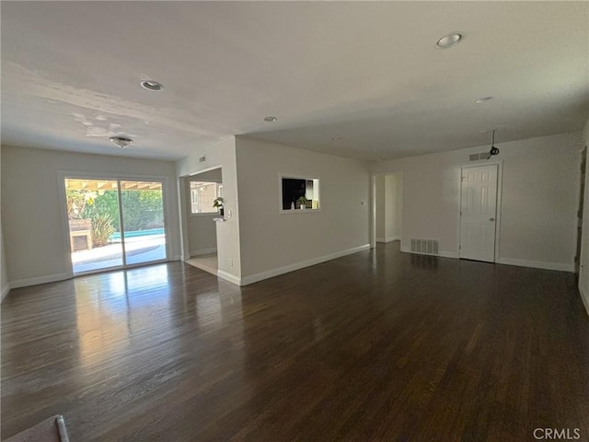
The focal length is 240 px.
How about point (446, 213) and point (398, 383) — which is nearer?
point (398, 383)

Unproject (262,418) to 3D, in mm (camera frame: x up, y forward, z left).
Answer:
(-1363, 1674, 219)

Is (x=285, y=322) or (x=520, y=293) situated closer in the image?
(x=285, y=322)

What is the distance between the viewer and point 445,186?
20.0 ft

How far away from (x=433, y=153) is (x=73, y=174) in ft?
27.5

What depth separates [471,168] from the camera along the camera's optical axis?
5.71m

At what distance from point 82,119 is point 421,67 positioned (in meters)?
4.15

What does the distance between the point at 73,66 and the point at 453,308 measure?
4.88 metres

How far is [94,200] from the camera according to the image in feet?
18.1

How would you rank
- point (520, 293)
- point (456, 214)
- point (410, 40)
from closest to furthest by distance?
point (410, 40) < point (520, 293) < point (456, 214)

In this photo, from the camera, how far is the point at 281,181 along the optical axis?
4.99 meters

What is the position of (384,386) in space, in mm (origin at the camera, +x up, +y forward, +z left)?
(-1318, 1935, -716)

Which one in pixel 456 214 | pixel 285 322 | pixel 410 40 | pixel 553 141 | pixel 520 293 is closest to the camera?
pixel 410 40

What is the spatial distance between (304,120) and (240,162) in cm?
142

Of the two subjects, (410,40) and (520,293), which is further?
(520,293)

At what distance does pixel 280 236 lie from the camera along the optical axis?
5035 mm

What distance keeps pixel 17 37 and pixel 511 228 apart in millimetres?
7672

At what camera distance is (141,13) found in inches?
59.0

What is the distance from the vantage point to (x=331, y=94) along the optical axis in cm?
272

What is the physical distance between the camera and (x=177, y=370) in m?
2.19

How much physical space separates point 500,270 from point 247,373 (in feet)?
17.7

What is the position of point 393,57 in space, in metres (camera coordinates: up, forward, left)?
(1.37, 2.03, -0.83)

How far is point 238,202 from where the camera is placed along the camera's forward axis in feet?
14.2
